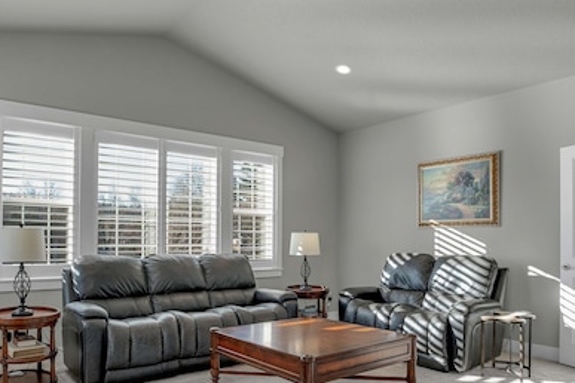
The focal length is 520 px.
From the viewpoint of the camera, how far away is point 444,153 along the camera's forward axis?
19.4ft

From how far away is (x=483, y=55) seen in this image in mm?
4787

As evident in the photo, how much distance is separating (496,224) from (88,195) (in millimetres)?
4084

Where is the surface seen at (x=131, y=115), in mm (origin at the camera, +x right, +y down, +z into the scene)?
(-1589, -771, 5343)

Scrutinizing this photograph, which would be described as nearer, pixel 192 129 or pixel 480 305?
pixel 480 305

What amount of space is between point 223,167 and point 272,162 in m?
0.75

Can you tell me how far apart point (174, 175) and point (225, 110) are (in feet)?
3.38

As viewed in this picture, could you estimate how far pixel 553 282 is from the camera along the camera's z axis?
15.9 feet

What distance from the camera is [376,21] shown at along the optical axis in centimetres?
457

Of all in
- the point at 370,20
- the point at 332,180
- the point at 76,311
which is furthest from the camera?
the point at 332,180

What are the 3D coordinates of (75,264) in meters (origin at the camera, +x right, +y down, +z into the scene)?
(-1.79, 0.62, 4.34)

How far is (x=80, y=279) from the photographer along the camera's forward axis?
4.25 meters

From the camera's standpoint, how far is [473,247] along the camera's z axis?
18.2 feet

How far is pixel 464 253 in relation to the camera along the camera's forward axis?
561 cm

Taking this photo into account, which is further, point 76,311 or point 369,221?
point 369,221

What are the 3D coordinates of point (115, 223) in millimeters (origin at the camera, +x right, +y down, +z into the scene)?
(-1719, 324, 5157)

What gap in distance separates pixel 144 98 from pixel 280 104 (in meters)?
1.84

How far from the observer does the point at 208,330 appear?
14.0ft

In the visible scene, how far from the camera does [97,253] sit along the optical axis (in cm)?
502

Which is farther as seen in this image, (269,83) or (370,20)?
(269,83)

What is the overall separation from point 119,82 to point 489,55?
11.6ft

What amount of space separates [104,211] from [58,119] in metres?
0.95

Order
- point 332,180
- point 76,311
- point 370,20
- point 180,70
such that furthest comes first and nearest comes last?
point 332,180 > point 180,70 > point 370,20 > point 76,311
